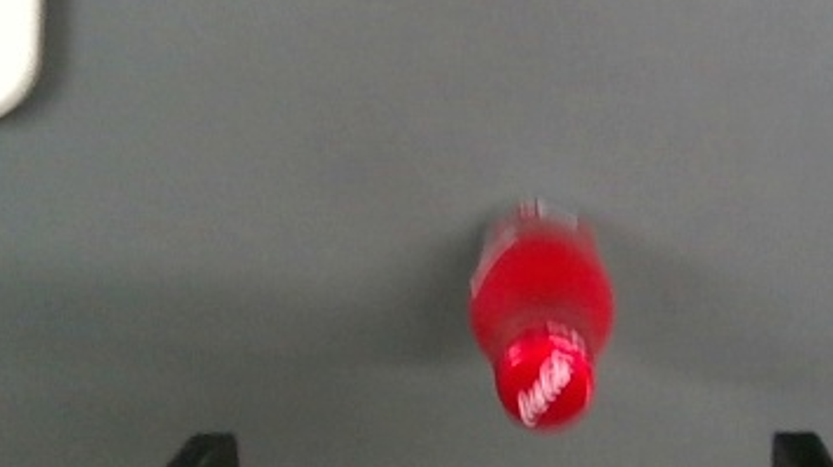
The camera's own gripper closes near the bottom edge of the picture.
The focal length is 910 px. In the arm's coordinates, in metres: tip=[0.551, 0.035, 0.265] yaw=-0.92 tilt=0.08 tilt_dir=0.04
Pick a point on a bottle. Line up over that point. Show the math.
Bottle: at (538, 289)
Going straight down, the gripper lands at: (507, 265)
Error right in the image ≈ 0.010 m
Error up in the image ≈ -0.005 m
Image right, in the arm's axes = (cos(yaw), sin(yaw)) = (cos(-0.92), sin(-0.92)) = (0.606, -0.796)
Image up, in the arm's axes = (-sin(yaw), cos(yaw)) = (0.796, 0.606)
Move = error right × image right + error up × image up = 0.010 × (0.606, -0.796) + (-0.005) × (0.796, 0.606) = (0.002, -0.011) m
Goal = tip + move = (0.551, 0.035) + (0.002, -0.011) = (0.553, 0.024) m
Distance to move = √(0.002² + (-0.011)²) = 0.011 m
Lined up to begin with (within 0.02 m)? 0.011 < 0.02, so yes
